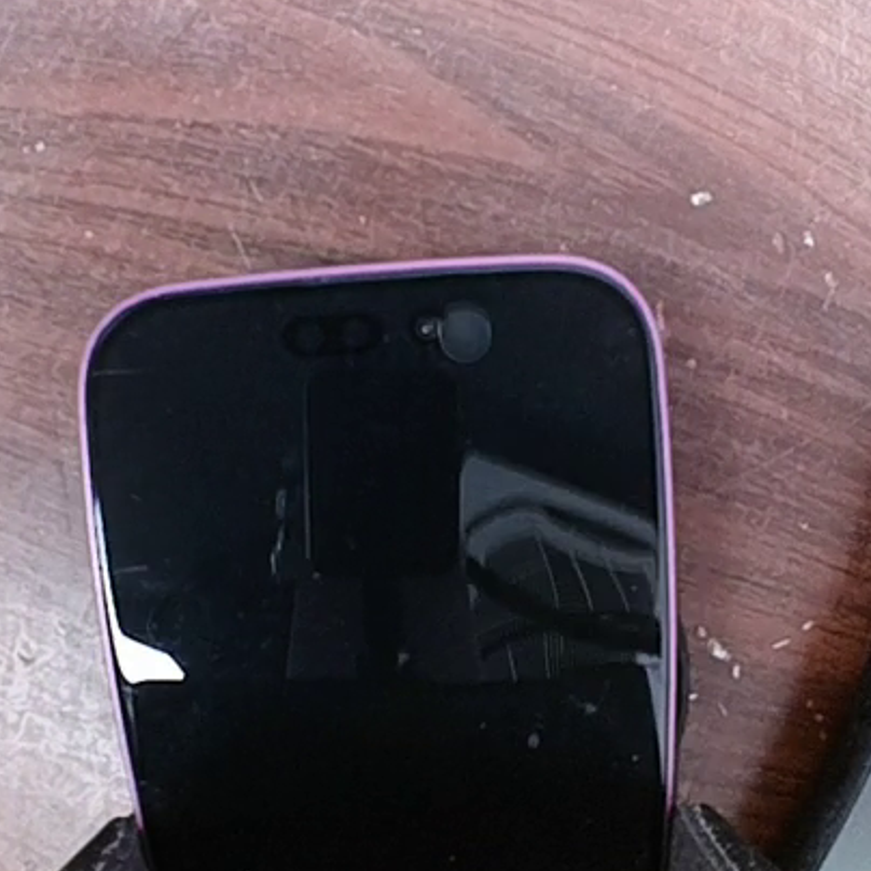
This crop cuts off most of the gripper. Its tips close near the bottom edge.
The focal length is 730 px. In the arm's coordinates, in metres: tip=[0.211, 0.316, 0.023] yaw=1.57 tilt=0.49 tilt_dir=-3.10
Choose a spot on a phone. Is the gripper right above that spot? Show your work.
Phone: pixel (380, 484)
Where the gripper would land: (419, 858)
Gap right in the image ≈ -0.003 m
Gap up in the image ≈ 0.052 m
Image right, in the arm's axes = (cos(yaw), sin(yaw)) = (cos(1.57), sin(1.57)) = (0.001, 1.000)
Image up, in the arm's axes = (-sin(yaw), cos(yaw)) = (-1.000, 0.001)
Move = gap right * image right + gap up * image up = -0.003 * (0.001, 1.000) + 0.052 * (-1.000, 0.001) = (-0.052, -0.003) m
Target = tip + move = (0.211, 0.316) + (-0.052, -0.003) = (0.159, 0.313) m
Distance to move = sqrt((-0.052)^2 + (-0.003)^2) = 0.052 m
Lined up (within 0.02 m)? 0.052 >= 0.02, so no
